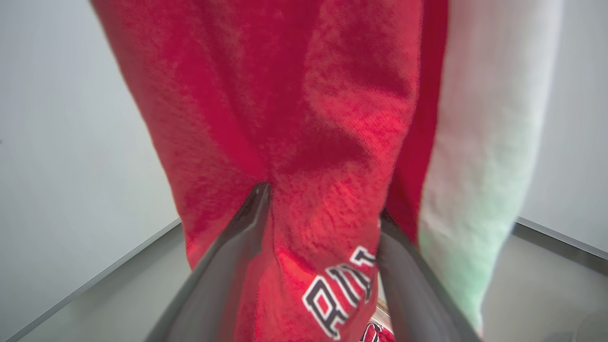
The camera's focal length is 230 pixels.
closer to viewer the spot at (113, 223) vs the spot at (61, 142) = spot at (61, 142)
closer to viewer the spot at (97, 56) vs the spot at (132, 261) = spot at (97, 56)
closer to viewer the spot at (85, 114) vs the spot at (513, 276) = spot at (85, 114)
the spot at (85, 114) → the spot at (61, 142) length (m) = 0.06
camera range to the spot at (526, 265) (m) = 0.53
distance from the spot at (113, 223) to the spot at (97, 56) (m) = 0.31
